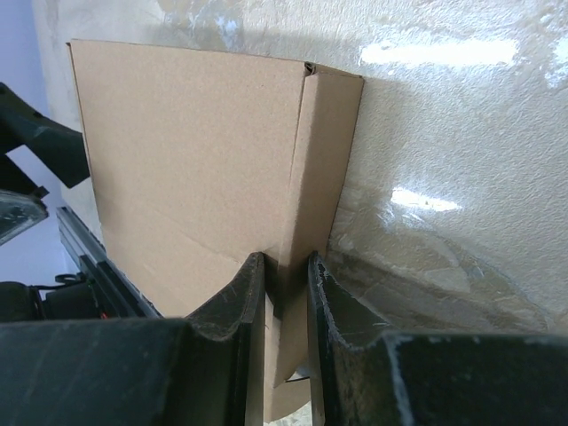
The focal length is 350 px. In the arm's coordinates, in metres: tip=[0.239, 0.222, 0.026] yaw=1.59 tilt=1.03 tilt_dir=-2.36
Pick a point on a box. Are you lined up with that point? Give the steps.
Box: pixel (217, 150)
Going straight down, the gripper lands at: (315, 252)
Gap right in the picture ~ -0.020 m
Gap up in the picture ~ 0.046 m
Picture right, in the arm's axes = (cos(yaw), sin(yaw)) = (cos(1.59), sin(1.59)) = (-0.019, 1.000)
Picture up, in the arm's axes = (-sin(yaw), cos(yaw)) = (-1.000, -0.019)
Move = gap right * picture right + gap up * picture up = -0.020 * (-0.019, 1.000) + 0.046 * (-1.000, -0.019) = (-0.046, -0.021) m
Goal = tip + move = (0.239, 0.222) + (-0.046, -0.021) = (0.193, 0.201) m
Distance to move = sqrt((-0.046)**2 + (-0.021)**2) = 0.051 m
Lined up (within 0.02 m)? 0.051 >= 0.02, so no
